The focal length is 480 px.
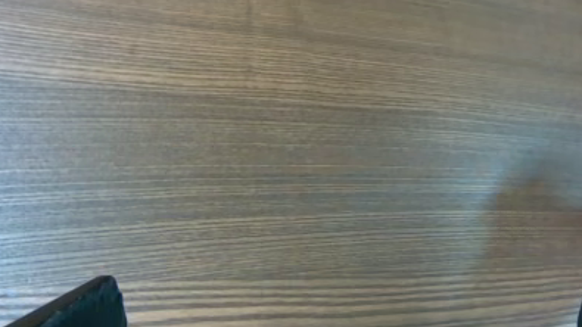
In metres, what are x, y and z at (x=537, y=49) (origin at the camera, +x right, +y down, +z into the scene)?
(0.232, -0.107, 0.418)

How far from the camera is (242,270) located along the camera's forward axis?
11.90 inches

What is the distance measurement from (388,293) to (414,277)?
0.075ft

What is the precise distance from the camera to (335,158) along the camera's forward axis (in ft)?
1.107

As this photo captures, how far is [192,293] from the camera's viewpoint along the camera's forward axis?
29.2 cm

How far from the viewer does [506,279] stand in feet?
1.130

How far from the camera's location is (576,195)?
1.257 ft

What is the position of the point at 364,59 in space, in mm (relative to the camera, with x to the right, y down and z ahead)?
(58, -81, 366)

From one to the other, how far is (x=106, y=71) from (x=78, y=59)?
1.8 cm

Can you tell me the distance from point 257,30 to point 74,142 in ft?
0.464

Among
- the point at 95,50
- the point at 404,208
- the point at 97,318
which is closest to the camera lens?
the point at 97,318

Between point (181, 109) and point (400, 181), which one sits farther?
point (400, 181)

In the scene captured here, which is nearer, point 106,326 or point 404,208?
point 106,326

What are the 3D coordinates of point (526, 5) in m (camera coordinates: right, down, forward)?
(0.230, -0.154, 0.431)

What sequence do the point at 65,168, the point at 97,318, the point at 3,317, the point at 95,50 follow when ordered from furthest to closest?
the point at 95,50 → the point at 65,168 → the point at 3,317 → the point at 97,318

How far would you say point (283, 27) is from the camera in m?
0.355

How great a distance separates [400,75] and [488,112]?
0.084 m

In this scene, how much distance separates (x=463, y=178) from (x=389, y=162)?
6.3 centimetres

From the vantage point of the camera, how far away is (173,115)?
0.317m

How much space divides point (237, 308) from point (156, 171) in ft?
0.315

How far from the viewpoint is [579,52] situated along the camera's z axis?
17.00 inches

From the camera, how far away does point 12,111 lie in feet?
0.970
